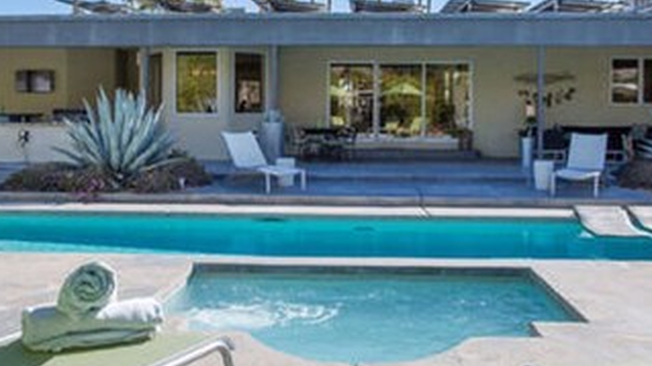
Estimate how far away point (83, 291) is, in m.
2.845
